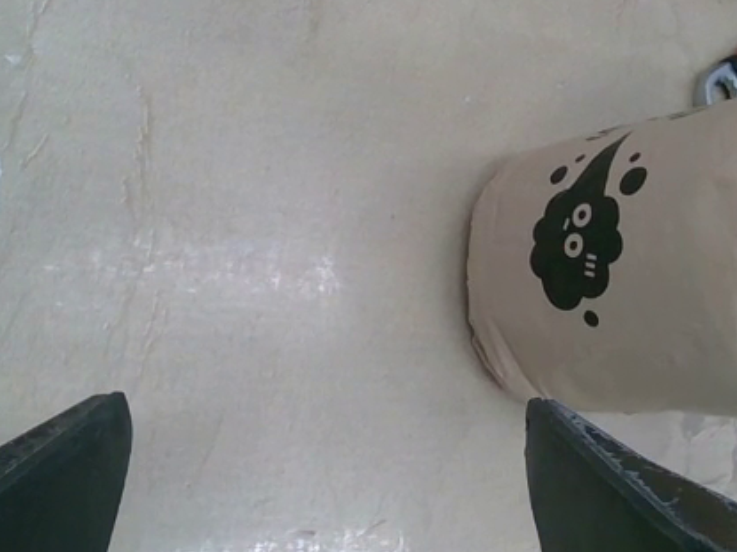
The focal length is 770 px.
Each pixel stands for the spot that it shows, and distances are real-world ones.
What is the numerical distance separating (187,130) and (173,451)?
11.2 centimetres

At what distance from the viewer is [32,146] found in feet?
0.813

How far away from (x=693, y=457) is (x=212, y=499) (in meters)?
0.240

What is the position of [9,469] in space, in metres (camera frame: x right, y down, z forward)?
(-0.048, 0.026, 0.100)

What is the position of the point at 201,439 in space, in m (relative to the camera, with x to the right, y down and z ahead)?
(-0.059, 0.057, 0.268)

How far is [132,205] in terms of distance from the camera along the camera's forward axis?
26.1cm

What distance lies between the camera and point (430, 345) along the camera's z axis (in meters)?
0.311

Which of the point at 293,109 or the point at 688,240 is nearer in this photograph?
the point at 688,240

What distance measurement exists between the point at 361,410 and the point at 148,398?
8.1 cm

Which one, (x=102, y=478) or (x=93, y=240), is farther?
(x=93, y=240)

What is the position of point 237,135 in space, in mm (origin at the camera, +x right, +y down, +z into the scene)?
(-48, -51, 279)

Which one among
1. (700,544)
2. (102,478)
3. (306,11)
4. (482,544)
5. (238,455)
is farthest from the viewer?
(482,544)

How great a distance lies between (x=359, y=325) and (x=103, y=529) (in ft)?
0.568

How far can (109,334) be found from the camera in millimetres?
256

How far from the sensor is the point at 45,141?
0.249 metres

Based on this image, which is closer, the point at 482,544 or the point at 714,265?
the point at 714,265

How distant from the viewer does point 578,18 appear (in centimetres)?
35.5

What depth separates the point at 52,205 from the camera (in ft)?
0.819

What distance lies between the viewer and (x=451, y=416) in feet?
1.030

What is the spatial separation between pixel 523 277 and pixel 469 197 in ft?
0.200

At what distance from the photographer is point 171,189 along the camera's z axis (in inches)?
10.53

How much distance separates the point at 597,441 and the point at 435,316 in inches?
7.78

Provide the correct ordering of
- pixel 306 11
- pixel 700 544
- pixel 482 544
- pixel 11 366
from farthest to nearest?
pixel 482 544, pixel 306 11, pixel 11 366, pixel 700 544
